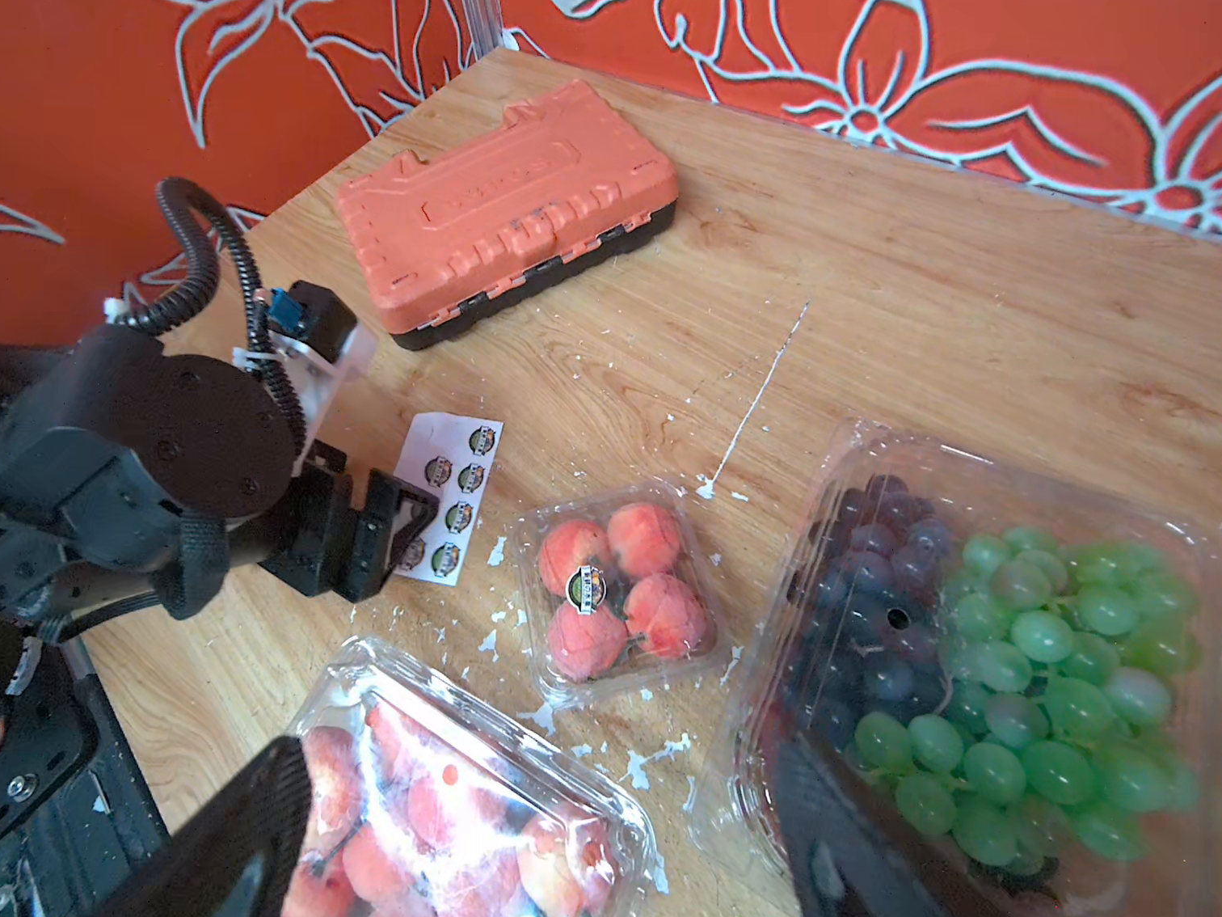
| the ribbed orange tool case at x=472, y=227 maximum length (centimeters) | 26.0 |
| shallower of the small round sticker at x=444, y=557 and the ribbed orange tool case at x=472, y=227 | small round sticker |
